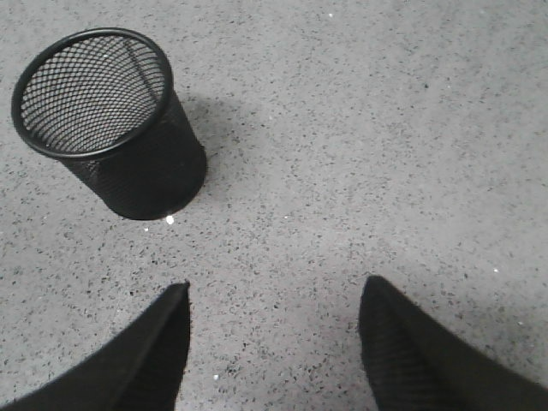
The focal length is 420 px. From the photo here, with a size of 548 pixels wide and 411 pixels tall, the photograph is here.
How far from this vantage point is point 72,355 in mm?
267

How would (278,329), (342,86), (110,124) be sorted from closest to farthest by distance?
(278,329) → (110,124) → (342,86)

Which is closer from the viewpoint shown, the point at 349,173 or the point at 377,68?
the point at 349,173

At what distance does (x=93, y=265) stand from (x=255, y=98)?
17.4 centimetres

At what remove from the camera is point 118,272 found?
28.7 cm

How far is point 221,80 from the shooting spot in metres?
0.350

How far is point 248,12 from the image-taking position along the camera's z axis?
38.0 centimetres

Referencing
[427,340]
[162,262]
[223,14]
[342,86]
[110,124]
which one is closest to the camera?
[427,340]

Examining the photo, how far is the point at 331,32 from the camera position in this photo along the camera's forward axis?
0.363m

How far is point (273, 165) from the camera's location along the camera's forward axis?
31.3 centimetres

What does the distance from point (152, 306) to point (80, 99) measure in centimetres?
22.7

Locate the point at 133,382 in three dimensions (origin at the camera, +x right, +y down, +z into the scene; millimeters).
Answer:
(-24, 31, 70)

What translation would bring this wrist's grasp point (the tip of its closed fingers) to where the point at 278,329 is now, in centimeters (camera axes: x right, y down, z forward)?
(0.0, 5.2, 14.8)

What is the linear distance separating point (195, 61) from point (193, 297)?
0.201 metres

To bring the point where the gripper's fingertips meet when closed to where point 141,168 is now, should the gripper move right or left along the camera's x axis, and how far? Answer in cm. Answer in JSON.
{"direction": "left", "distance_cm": 7.9}

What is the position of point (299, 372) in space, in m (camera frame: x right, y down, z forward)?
(0.013, 0.106, 0.254)

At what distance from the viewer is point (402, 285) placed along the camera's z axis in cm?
27.0

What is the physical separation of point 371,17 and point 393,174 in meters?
0.153

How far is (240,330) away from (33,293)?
144 mm

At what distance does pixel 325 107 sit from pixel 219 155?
0.092 metres

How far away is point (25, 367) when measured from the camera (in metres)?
0.266

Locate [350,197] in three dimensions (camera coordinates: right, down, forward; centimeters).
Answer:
(5.2, 0.1, 29.8)

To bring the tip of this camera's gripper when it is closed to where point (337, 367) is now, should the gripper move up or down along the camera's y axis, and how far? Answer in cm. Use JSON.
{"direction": "down", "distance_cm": 7.1}

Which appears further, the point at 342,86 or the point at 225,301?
the point at 342,86

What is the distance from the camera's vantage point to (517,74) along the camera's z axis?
1.083 ft

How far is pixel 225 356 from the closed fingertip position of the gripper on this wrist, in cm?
16.1

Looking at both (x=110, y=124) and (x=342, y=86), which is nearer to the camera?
(x=110, y=124)
